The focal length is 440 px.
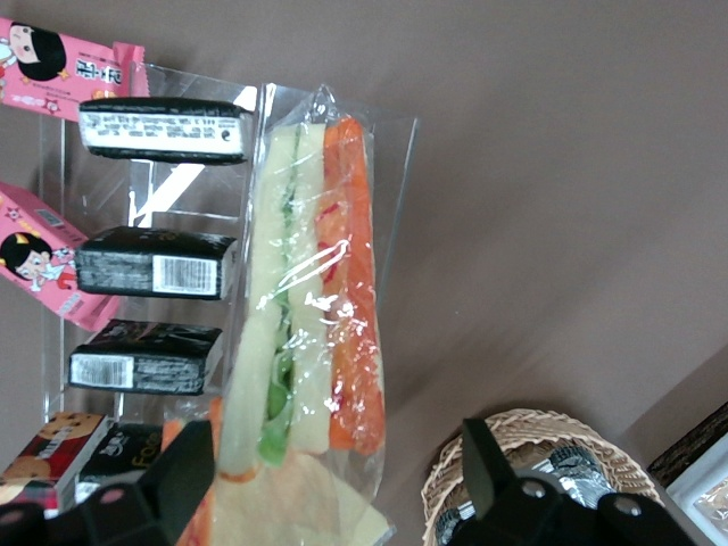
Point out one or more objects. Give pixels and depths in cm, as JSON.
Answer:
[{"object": "sandwich", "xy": [309, 298], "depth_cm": 17.3}]

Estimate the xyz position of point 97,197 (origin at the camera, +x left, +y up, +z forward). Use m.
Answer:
(0.218, 0.061, 0.349)

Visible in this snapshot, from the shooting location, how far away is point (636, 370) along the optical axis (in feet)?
1.46

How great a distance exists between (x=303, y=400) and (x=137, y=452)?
7.27 inches

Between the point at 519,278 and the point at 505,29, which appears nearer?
the point at 505,29

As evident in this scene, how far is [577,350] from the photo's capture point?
0.43m

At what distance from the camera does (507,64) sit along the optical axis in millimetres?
348

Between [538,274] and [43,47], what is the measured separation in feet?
1.32

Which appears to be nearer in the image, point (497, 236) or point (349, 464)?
point (349, 464)

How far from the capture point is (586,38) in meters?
0.35

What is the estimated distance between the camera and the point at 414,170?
0.37m

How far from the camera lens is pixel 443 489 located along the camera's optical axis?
398 mm

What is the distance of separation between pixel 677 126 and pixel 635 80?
0.06 metres

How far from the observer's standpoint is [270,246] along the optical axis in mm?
177

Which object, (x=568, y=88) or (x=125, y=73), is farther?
(x=568, y=88)

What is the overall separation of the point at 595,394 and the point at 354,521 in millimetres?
369

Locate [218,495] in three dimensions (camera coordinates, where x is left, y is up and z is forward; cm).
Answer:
(5.4, -8.0, 15.6)

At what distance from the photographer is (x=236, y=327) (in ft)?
1.24
